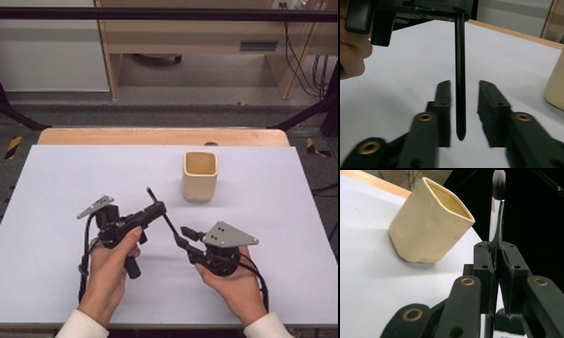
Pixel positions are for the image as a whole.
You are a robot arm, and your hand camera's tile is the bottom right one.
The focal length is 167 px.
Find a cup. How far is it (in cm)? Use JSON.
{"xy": [429, 219], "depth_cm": 21.5}
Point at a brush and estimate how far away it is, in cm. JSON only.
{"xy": [497, 203], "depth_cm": 8.9}
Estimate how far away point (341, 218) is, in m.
0.226
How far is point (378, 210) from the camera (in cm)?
29.5
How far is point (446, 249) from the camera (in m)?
0.274
